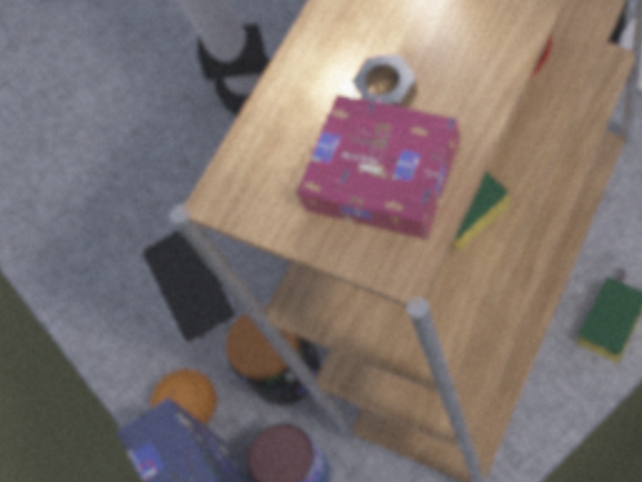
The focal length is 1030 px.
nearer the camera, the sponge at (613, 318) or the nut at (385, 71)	nut
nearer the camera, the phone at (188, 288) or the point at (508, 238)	point at (508, 238)
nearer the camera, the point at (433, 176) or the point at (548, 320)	point at (433, 176)
